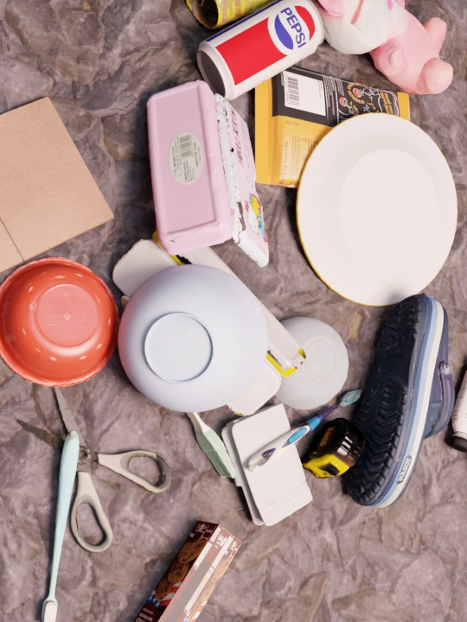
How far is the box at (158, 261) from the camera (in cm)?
83.1
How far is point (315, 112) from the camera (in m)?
0.936
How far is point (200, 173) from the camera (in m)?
0.792
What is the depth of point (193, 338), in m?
0.721
